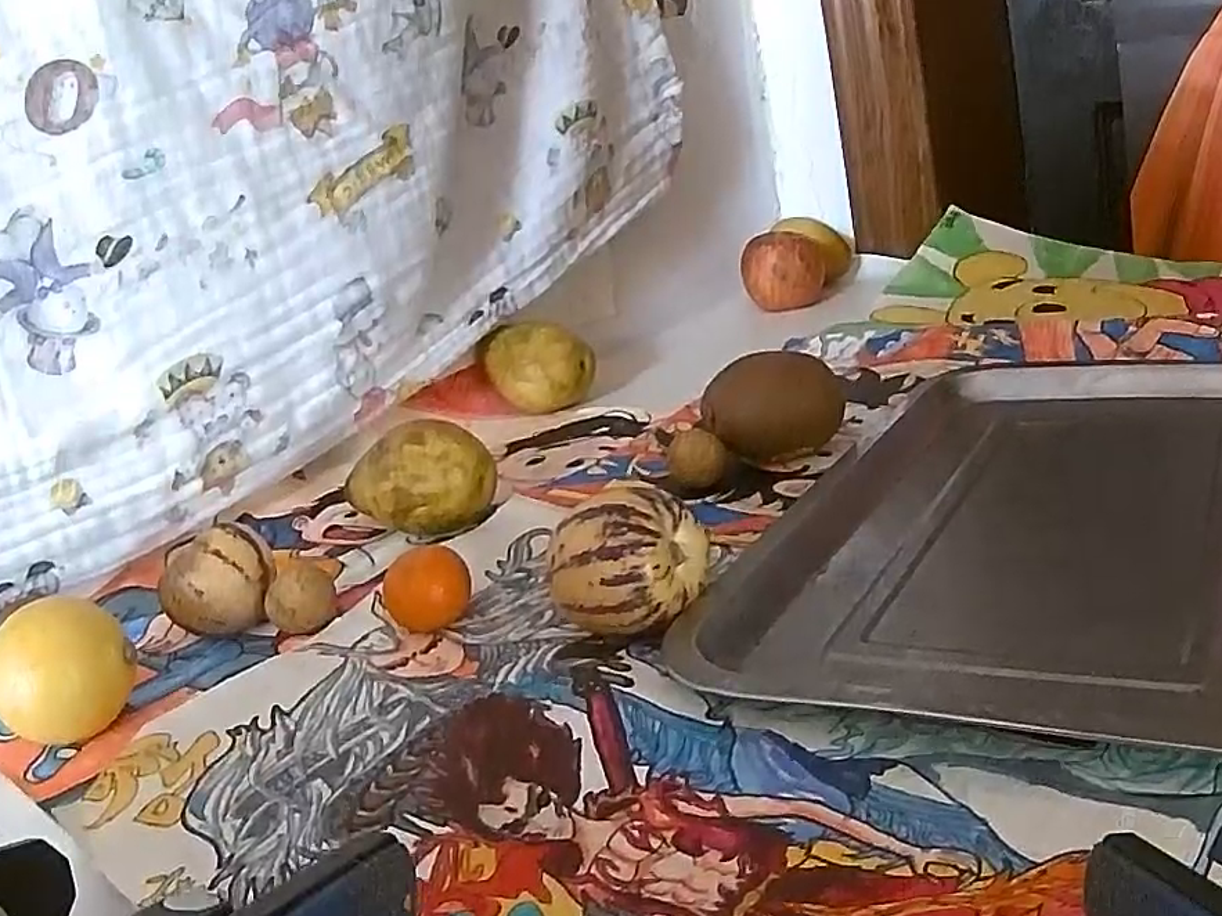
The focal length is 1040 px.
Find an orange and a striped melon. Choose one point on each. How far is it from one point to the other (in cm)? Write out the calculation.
Orange: pixel (426, 585), depth ≈ 36.0 cm
Striped melon: pixel (626, 573), depth ≈ 32.0 cm
Gap across the image ≈ 7.7 cm
Depth gap = 36.0 − 32.0 = 4.0 cm
Total distance = √(gap across the image² + depth gap²) = √(7.7² + 4.0²) = 8.7 cm
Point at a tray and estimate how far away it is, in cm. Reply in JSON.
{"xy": [1056, 548], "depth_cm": 35.7}
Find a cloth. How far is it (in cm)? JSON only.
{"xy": [133, 49], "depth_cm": 35.5}
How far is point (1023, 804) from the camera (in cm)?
24.3
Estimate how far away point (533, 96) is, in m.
0.58
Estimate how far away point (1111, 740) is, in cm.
24.5
